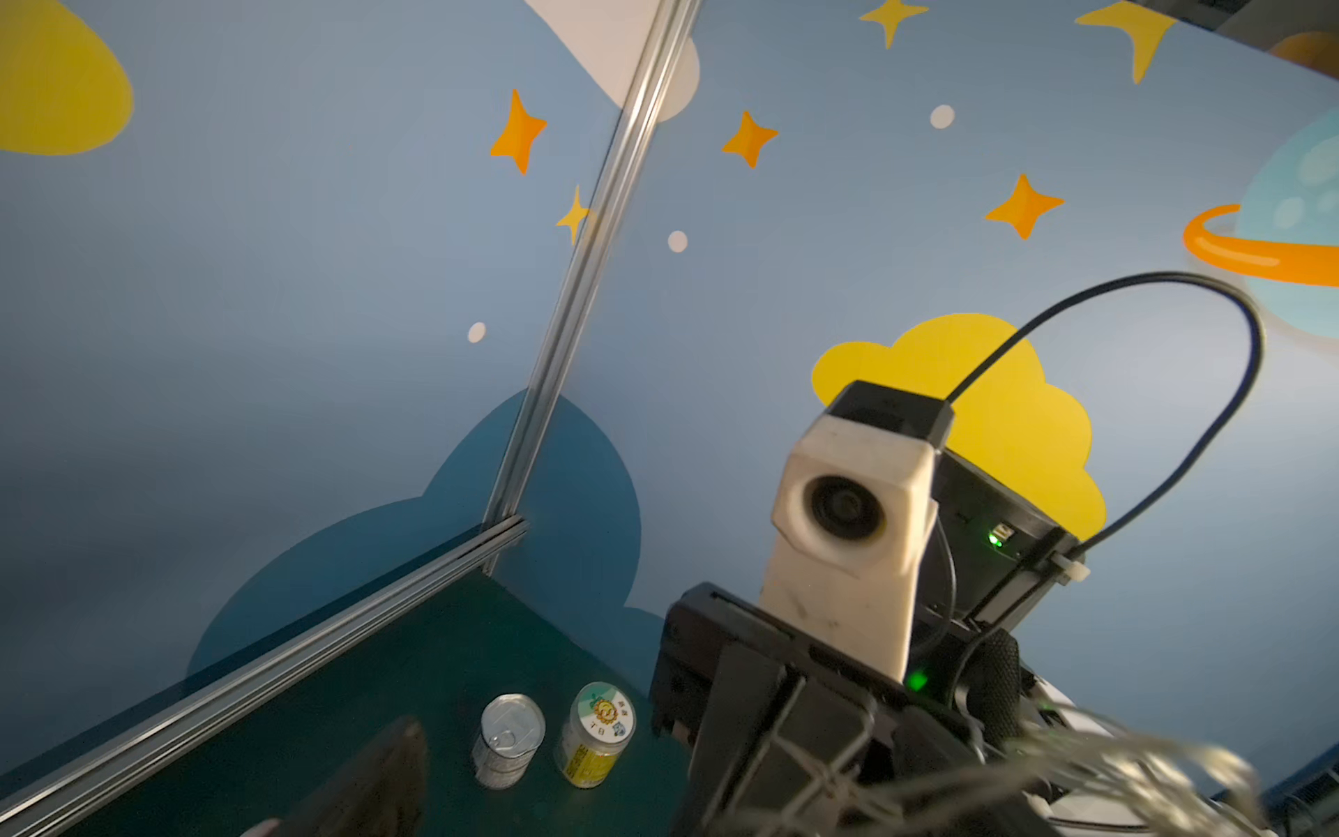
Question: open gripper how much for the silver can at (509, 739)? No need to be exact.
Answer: 0.07m

